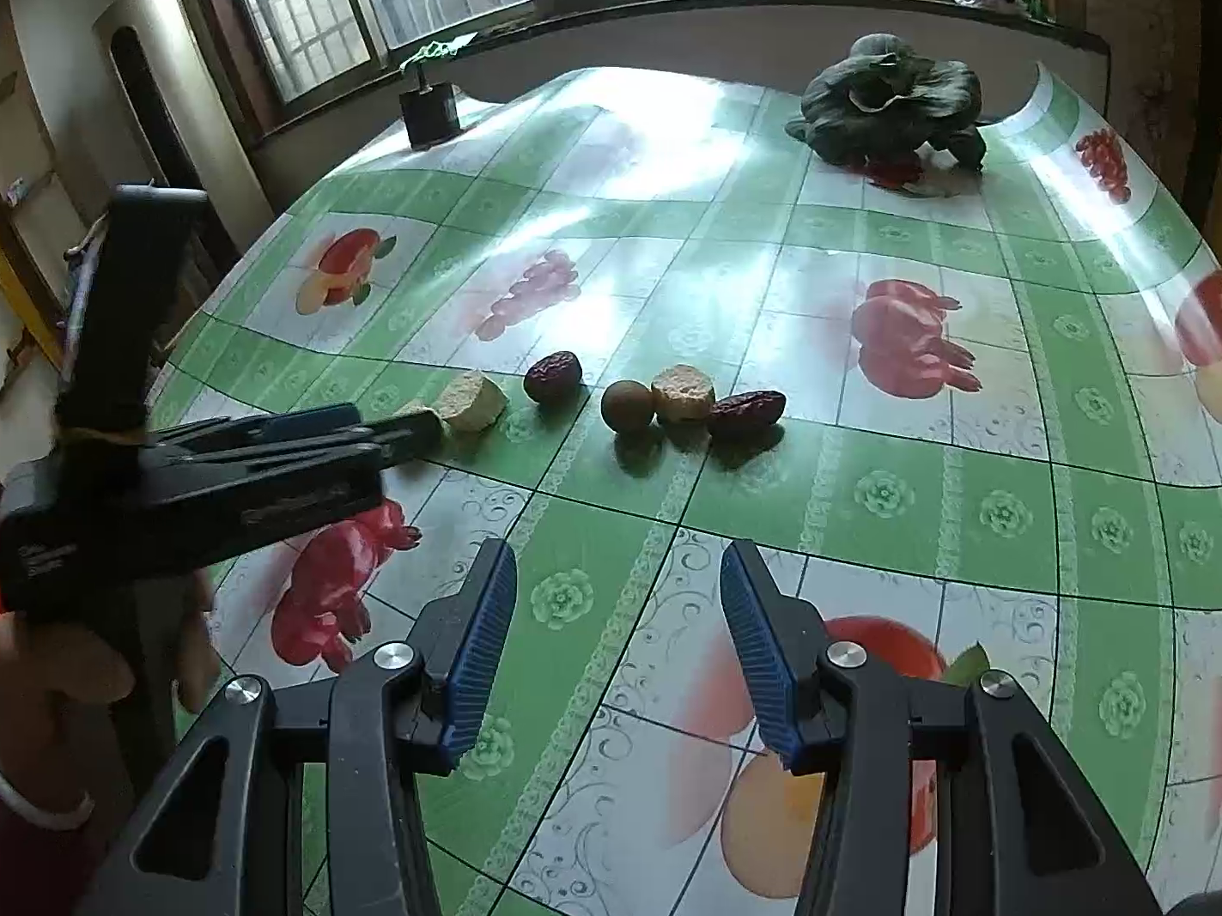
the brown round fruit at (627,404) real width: 2.1 cm
